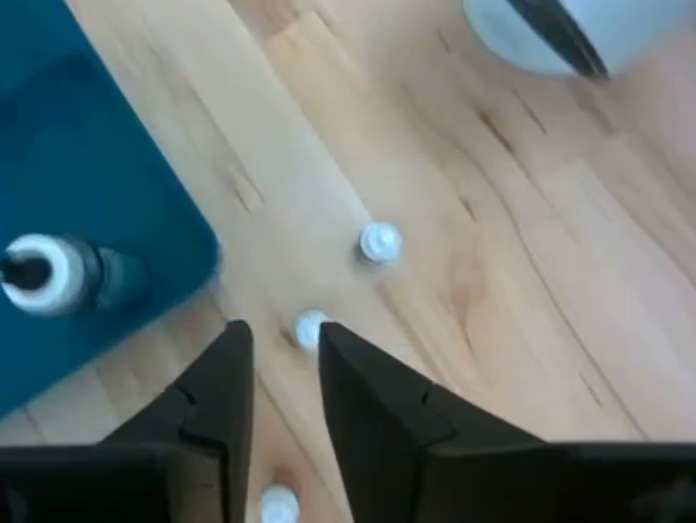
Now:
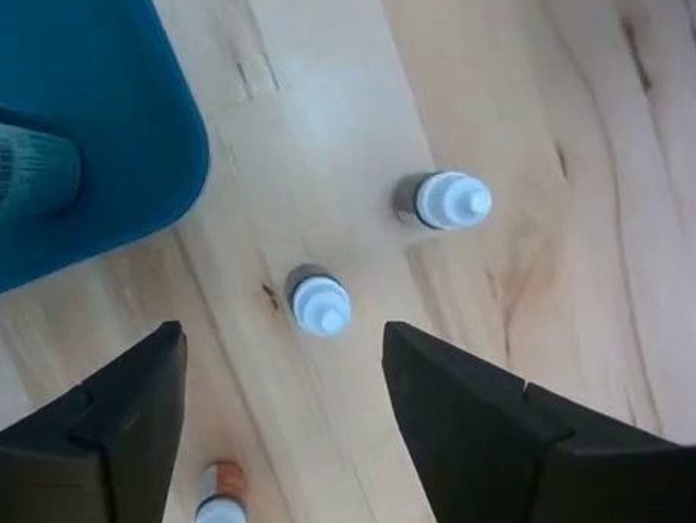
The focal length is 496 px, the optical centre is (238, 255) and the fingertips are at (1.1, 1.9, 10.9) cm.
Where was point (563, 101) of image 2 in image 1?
[452, 167]
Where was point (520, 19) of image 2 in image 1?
[410, 126]
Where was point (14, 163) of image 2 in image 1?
[112, 267]
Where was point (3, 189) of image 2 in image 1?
[108, 282]
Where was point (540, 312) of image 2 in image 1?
[484, 315]
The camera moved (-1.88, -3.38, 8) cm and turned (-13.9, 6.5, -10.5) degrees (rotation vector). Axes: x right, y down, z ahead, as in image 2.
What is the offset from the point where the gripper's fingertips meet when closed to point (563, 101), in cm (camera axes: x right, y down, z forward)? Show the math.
Same point in image 1: (452, 167)
Lens distortion: small
Corrected for the turn = (452, 167) rotated by (13.9, -6.5, 10.5) degrees = (423, 80)
Shift in x = 423 - 563 = -140 px
Pixels from centre = 423 - 238 = 185 px
Depth = (focal length · move right - pixels from centre · move ahead) / shift = (496 · (-1.88) - 185 · 8) / (-140) = (-932.48 - 1480) / (-140) = -2412.48 / (-140) = 17.2 cm
Right of the camera = (x - centre x) · depth / focal length = (563 - 238) · 17.2 / 496 = 11.3 cm
Down from the camera = (y - centre y) · depth / focal length = (101 - 255) · 17.2 / 496 = -5.3 cm
Offset = (right, down, depth) - fingertips = (11.3, -5.3, 17.2) - (1.1, 1.9, 10.9) = (10.2, -7.2, 6.3) cm
Would closing now pinch that exact spot? no
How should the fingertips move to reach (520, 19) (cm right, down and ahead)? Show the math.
Same point in image 1: (410, 126)
Lens distortion: small
Corrected for the turn = (410, 126) rotated by (13.9, -6.5, 10.5) degrees = (394, 26)
Shift in x = 394 - 520 = -126 px
Pixels from centre = 394 - 238 = 156 px
Depth = (focal length · move right - pixels from centre · move ahead) / shift = (496 · (-1.88) - 156 · 8) / (-126) = (-932.48 - 1248) / (-126) = -2180.48 / (-126) = 17.3 cm
Right of the camera ≈ 10.0 cm
Down from the camera ≈ -8.4 cm
Offset = (right, down, depth) - fingertips = (10.0, -8.4, 17.3) - (1.1, 1.9, 10.9) = (8.9, -10.3, 6.4) cm
Would closing now pinch that exact spot? no
